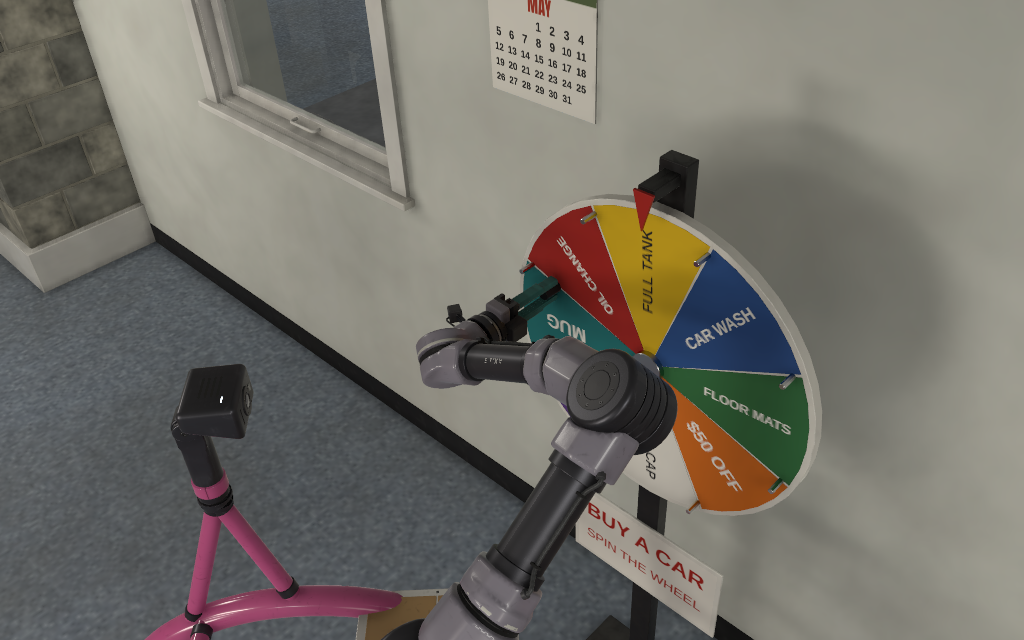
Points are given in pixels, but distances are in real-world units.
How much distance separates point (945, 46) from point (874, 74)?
117 mm

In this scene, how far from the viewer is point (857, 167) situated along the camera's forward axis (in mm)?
1523

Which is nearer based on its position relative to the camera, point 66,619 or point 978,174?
point 978,174

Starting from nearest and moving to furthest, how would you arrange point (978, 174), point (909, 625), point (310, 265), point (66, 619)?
point (978, 174) → point (909, 625) → point (66, 619) → point (310, 265)

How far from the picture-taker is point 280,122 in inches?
113.82

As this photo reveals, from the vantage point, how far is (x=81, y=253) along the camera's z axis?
3.998m

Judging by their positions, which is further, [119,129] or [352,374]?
[119,129]

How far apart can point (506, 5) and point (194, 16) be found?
1.430m

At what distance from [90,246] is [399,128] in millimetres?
2259

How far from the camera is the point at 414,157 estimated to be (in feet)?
7.965

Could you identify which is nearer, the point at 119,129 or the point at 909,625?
the point at 909,625

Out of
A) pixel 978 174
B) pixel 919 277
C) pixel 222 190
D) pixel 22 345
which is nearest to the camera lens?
pixel 978 174

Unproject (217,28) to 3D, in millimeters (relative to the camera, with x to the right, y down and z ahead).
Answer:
(-952, -943, 2939)

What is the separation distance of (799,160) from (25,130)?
323.5 cm

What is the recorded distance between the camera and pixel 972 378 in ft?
5.116

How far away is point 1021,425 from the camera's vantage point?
1536 mm

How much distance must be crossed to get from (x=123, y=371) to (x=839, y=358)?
2771mm

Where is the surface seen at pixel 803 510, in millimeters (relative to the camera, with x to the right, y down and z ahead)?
(646, 422, 2015)

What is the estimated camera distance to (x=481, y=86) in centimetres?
209.9

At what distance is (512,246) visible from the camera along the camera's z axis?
230.9 cm

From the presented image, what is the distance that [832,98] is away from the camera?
1.495 metres

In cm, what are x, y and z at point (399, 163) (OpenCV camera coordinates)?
(-30.5, -42.4, 246.3)

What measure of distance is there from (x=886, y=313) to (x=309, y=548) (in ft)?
6.212
